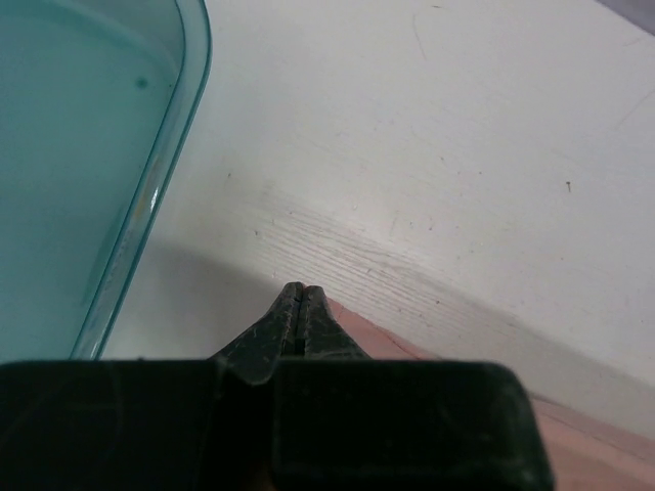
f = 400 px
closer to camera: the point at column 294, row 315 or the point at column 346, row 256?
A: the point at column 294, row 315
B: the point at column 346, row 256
A: the point at column 294, row 315
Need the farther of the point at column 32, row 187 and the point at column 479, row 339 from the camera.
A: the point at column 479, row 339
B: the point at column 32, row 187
A: the point at column 479, row 339
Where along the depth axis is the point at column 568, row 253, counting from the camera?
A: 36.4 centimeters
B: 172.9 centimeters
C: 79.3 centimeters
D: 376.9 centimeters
A: 36.4 centimeters
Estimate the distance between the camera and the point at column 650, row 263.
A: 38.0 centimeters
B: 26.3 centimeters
A: 38.0 centimeters
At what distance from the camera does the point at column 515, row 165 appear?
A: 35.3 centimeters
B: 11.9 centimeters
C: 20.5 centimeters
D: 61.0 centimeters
A: 35.3 centimeters
